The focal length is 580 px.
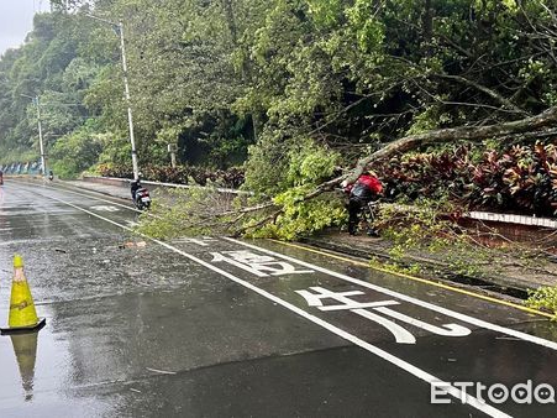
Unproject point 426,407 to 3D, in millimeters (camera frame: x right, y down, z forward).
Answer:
(1039, 1389, 4074)

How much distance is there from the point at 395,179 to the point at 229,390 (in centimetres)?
823

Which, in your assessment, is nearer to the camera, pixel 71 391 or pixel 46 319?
pixel 71 391

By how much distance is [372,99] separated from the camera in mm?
17827

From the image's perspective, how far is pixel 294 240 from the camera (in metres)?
12.5

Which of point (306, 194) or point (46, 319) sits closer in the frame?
point (46, 319)

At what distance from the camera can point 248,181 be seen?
1409cm

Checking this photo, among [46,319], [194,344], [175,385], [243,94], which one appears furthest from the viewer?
[243,94]

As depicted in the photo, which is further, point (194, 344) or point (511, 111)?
point (511, 111)

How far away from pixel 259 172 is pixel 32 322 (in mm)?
8096

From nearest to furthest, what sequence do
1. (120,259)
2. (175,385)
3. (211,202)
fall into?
(175,385), (120,259), (211,202)

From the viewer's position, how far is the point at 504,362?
16.0ft

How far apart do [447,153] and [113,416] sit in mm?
9121

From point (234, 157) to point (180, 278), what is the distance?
22.0 metres

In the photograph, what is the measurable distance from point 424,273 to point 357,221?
3.69 metres

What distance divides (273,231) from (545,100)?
695 centimetres

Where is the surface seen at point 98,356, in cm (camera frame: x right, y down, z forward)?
(-167, 137, 542)

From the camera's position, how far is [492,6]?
42.7 feet

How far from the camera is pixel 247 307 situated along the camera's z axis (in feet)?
23.0

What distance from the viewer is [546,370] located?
4.69m

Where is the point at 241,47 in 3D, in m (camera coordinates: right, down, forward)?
(-1.24, -5.42, 19.61)

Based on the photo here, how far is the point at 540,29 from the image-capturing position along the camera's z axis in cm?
1345

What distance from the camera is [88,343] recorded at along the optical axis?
19.2ft
